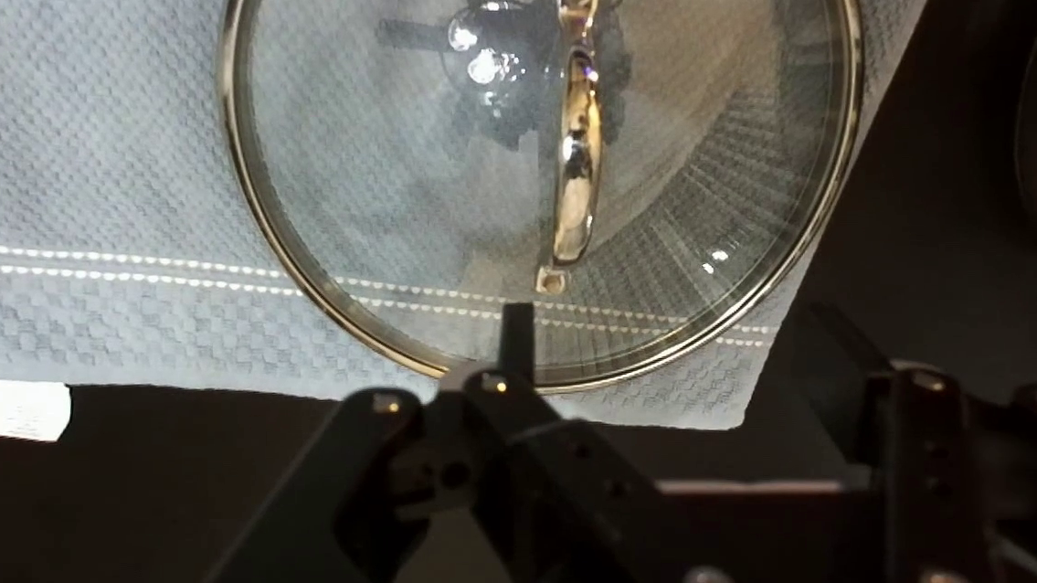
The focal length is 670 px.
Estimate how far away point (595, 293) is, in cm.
31.0
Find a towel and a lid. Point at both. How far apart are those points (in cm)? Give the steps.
Towel: pixel (96, 159), depth: about 25.8 cm
Lid: pixel (398, 159), depth: about 27.2 cm
Difference in the image plane: about 11.3 cm
Depth difference = 27.2 - 25.8 = 1.4 cm
Distance = sqrt(difference in the image plane^2 + depth difference^2) = sqrt(11.3^2 + 1.4^2) = 11.4 cm
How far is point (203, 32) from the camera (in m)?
0.243
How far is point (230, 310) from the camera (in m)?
0.292
